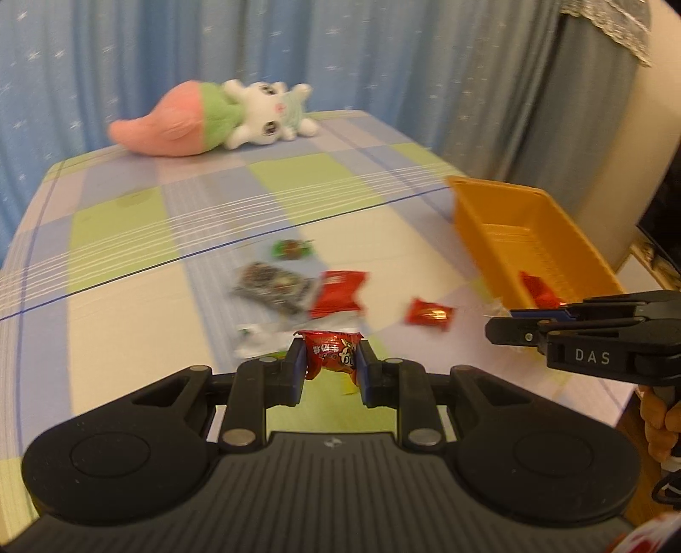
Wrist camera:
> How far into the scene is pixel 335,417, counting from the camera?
Estimated at 23.5 cm.
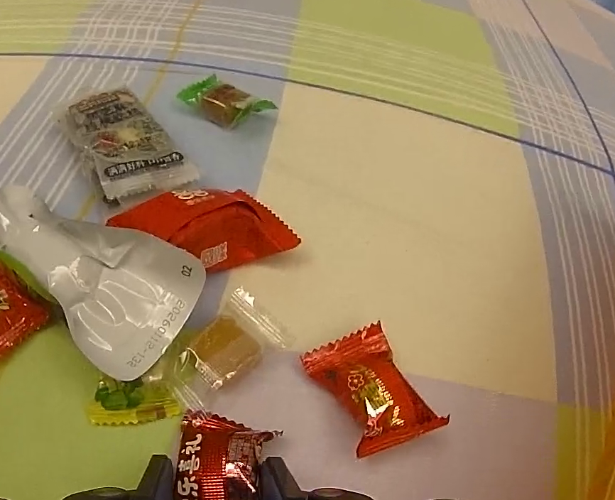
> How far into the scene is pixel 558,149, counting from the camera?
Estimated at 31.6 cm.
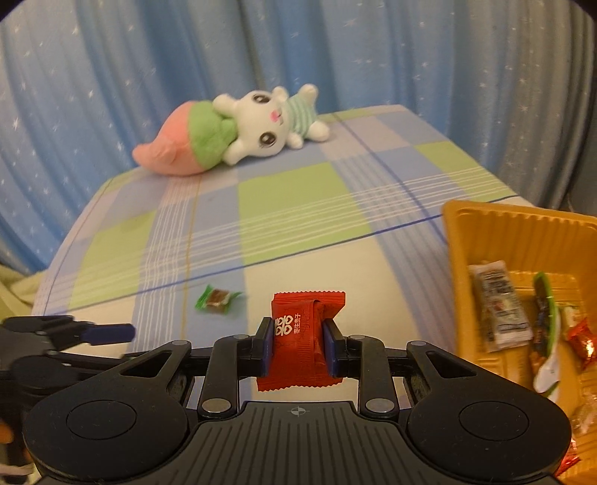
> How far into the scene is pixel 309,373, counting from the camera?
Estimated at 12.6 cm.
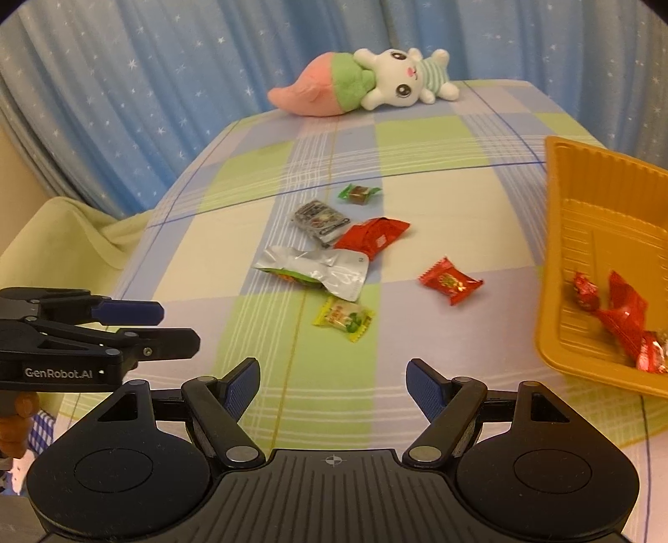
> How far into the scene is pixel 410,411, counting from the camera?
Estimated at 20.4 cm.
